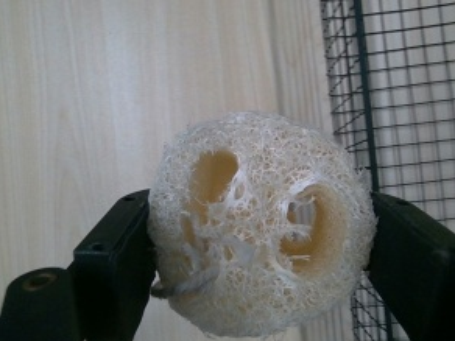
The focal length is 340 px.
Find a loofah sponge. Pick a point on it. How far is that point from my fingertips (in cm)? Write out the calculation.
Where the fingertips would meet: pixel (253, 206), depth ≈ 11.2 cm
Loofah sponge: pixel (261, 224), depth ≈ 7.6 cm
Forward = object depth − fingertip depth = 7.6 − 11.2 = -3.6 cm
Right of the fingertips ≈ -0.1 cm
Down from the fingertips ≈ 0.2 cm
Distance = √(forward² + right² + down²) = √((-3.6)² + (-0.1)² + 0.2²) = 3.6 cm
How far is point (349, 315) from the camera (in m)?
0.23
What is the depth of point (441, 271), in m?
0.06
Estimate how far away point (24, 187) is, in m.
0.25
